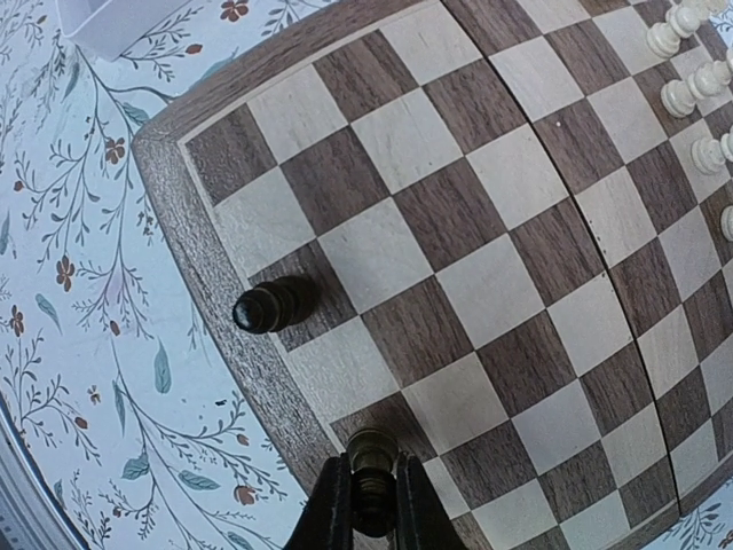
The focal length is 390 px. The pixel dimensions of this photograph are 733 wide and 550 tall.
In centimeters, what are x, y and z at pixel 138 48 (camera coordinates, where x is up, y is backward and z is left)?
(12.4, -16.7, 12.8)

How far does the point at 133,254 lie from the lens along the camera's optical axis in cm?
16.8

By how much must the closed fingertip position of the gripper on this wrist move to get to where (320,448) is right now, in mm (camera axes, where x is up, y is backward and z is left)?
(-14, -44, 20)

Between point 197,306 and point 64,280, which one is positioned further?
point 64,280

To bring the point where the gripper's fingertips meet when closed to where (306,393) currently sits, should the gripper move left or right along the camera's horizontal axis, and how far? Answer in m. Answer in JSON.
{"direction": "left", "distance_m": 0.024}

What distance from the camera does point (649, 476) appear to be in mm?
125

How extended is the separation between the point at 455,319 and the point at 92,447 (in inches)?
8.43

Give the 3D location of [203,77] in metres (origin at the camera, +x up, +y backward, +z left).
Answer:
(0.095, -0.164, 0.081)

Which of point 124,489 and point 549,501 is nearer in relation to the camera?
point 549,501

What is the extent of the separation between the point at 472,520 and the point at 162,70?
0.256 metres

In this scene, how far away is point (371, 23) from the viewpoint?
0.132 m

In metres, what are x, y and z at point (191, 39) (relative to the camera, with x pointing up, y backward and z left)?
(0.121, -0.164, 0.092)

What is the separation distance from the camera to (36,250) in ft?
0.571

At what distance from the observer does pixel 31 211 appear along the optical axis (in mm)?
174

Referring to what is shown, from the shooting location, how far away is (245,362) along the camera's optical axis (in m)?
0.139

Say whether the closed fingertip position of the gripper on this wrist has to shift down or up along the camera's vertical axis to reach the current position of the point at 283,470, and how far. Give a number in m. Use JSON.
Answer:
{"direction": "down", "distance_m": 0.040}

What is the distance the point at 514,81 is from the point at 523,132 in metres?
0.021

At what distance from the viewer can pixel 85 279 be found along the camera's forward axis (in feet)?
0.560

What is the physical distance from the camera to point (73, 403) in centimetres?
17.4

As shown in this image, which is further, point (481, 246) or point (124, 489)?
point (124, 489)

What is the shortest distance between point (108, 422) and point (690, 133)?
0.320 meters

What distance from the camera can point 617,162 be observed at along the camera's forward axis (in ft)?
0.411

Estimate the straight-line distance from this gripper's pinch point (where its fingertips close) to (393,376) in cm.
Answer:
4.4

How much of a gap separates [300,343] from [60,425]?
0.183m

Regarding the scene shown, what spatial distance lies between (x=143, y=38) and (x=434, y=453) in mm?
251
